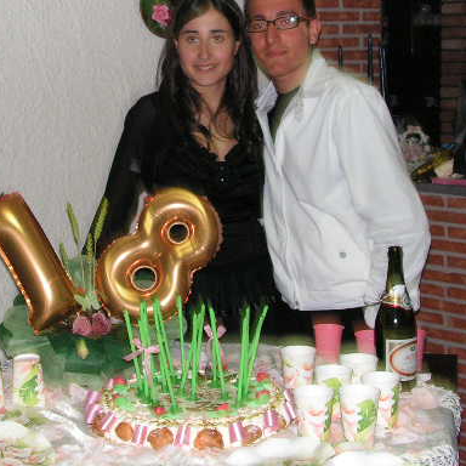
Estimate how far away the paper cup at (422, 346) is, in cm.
240.8
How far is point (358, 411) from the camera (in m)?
1.940
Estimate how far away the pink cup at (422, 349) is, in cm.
240.8
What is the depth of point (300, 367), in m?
2.198
